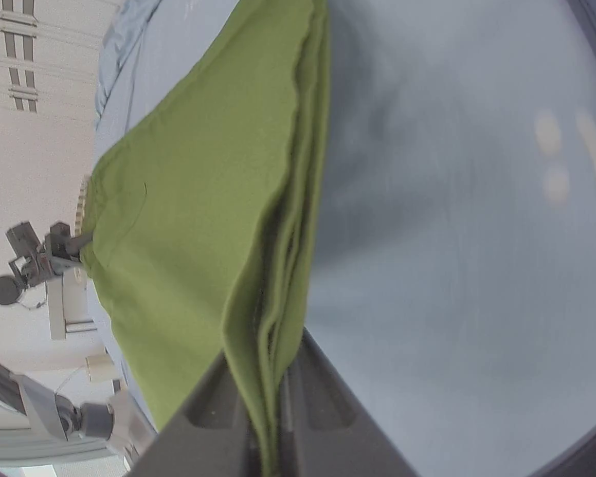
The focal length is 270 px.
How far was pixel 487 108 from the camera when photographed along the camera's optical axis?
0.286 feet

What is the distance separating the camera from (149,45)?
0.416m

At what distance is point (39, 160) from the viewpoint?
1.747m

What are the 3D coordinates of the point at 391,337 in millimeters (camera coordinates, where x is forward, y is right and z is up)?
(121, 43, -46)

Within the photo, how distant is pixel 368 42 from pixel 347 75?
0.85 inches

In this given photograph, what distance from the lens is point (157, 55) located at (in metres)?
0.368

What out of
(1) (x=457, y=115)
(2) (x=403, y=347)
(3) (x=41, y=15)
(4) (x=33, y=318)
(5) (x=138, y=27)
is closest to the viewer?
(1) (x=457, y=115)

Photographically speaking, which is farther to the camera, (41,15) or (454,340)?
(41,15)

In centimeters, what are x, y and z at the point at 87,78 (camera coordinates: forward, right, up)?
(125.1, -142.8, 104.4)

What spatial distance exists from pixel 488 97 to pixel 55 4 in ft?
5.486

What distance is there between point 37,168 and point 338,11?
3.054 metres

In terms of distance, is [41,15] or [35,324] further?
[35,324]

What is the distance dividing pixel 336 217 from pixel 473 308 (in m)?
0.076

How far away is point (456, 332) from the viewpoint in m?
0.101

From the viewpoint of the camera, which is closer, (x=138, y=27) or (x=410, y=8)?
(x=410, y=8)

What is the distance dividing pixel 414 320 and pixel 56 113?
2768 millimetres

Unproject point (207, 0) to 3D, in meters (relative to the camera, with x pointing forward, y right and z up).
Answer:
(0.243, -0.109, 0.302)

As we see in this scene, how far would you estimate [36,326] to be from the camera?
2248 mm

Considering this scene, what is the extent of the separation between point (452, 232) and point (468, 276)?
0.060 ft

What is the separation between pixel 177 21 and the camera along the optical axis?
1.026 ft

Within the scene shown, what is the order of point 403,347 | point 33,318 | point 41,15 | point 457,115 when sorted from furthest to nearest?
point 33,318, point 41,15, point 403,347, point 457,115

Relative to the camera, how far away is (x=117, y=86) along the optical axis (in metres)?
0.668

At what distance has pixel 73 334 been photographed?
258.0cm
